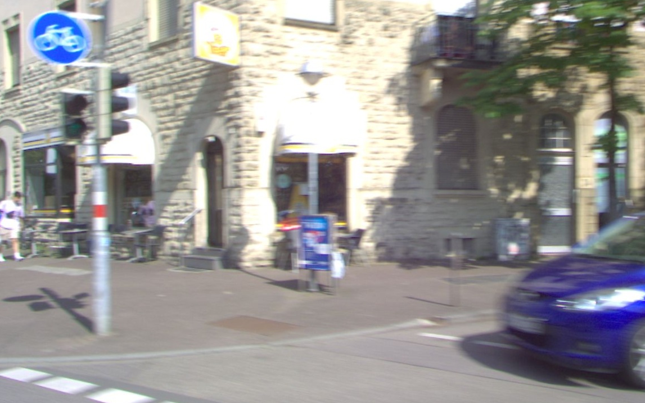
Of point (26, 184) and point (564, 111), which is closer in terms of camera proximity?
point (564, 111)

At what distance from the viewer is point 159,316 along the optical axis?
7687 mm

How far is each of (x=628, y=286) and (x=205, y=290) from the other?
273 inches

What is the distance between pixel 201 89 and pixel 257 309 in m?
6.42

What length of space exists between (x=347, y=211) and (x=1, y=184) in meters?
14.6

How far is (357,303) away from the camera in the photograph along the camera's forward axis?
8.08m

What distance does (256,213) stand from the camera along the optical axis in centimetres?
1180

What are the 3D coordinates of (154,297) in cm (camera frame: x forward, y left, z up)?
(901, 262, -146)

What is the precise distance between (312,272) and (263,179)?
3.27 meters

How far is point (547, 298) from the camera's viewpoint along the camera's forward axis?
4688mm

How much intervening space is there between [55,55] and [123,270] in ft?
20.5

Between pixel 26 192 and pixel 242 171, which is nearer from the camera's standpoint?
pixel 242 171

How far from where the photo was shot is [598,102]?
45.2ft

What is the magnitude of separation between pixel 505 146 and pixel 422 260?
3.55 meters

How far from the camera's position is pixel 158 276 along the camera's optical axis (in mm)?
10907

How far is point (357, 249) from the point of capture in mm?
12470

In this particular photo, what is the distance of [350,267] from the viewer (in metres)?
11.7

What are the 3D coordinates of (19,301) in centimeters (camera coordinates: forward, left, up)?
(901, 465, -149)

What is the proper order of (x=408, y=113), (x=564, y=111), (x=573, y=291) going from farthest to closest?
(x=564, y=111) > (x=408, y=113) > (x=573, y=291)

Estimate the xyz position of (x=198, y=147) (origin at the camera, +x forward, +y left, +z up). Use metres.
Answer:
(12.90, 2.78, 1.17)

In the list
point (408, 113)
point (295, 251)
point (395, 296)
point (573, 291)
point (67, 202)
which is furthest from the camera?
point (67, 202)

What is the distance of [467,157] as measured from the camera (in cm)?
1346

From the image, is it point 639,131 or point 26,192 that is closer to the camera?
point 639,131
